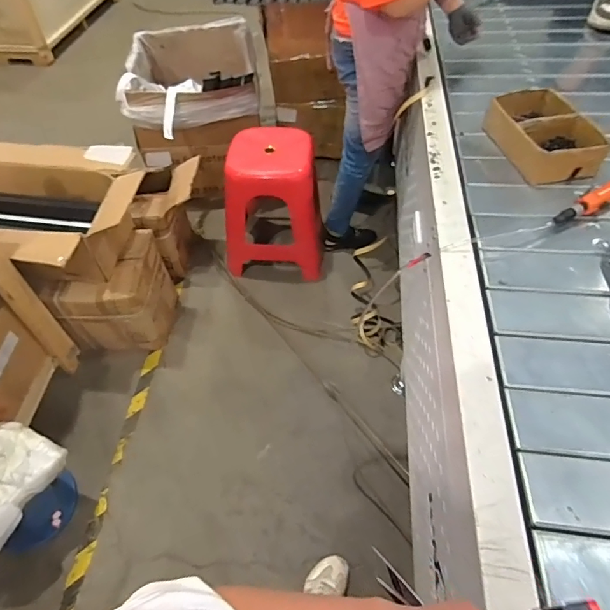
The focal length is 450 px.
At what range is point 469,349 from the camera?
783 mm

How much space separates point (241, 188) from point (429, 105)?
68.8 centimetres

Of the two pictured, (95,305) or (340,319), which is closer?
(95,305)

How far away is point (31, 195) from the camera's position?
1.46 m

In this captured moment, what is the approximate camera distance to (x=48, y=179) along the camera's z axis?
1453 millimetres

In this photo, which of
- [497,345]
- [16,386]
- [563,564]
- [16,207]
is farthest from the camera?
[16,207]

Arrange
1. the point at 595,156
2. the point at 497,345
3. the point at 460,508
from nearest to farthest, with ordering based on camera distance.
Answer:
the point at 460,508, the point at 497,345, the point at 595,156

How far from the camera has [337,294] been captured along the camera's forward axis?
2.04 metres

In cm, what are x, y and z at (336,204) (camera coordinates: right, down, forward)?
(11.5, -40.4, 181.1)

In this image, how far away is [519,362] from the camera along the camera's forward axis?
0.77 meters

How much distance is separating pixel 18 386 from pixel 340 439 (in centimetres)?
97.8

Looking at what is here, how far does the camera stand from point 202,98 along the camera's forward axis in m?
1.77

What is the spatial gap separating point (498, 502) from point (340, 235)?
1.44 m

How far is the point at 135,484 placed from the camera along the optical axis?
1.33 meters

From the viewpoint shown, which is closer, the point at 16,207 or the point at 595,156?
the point at 595,156

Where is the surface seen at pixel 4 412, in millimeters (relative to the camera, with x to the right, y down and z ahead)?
(-866, 307, 1242)

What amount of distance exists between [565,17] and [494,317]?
170.3 centimetres

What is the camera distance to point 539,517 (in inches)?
24.95

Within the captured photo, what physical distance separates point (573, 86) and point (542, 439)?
5.667 ft

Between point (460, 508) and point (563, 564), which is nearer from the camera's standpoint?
point (563, 564)

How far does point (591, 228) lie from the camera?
3.170ft

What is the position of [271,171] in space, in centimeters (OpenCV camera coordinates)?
(-12.8, -48.2, 160.7)

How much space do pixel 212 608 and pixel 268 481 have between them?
1.04 metres
